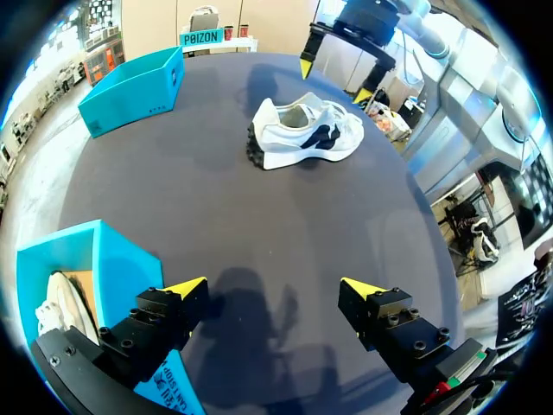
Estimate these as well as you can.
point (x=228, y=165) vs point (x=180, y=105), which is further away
Point (x=180, y=105)
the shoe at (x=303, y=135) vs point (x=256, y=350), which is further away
The shoe at (x=303, y=135)
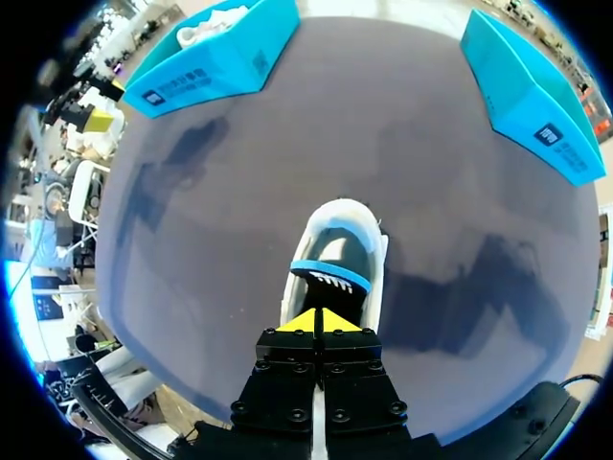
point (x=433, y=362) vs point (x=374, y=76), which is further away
Point (x=374, y=76)
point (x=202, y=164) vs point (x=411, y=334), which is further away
Point (x=202, y=164)
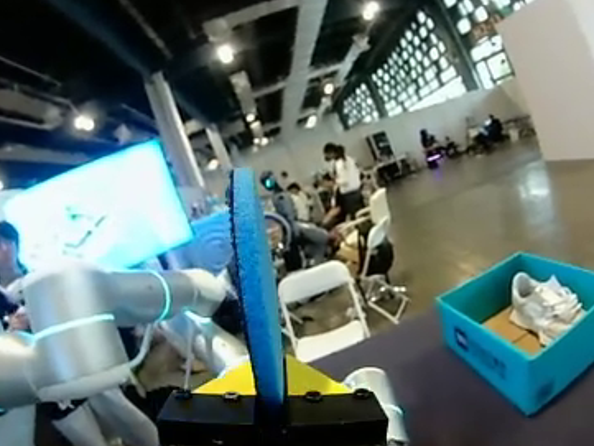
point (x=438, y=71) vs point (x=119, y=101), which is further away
Point (x=438, y=71)
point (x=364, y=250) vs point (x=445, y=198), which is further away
Point (x=445, y=198)
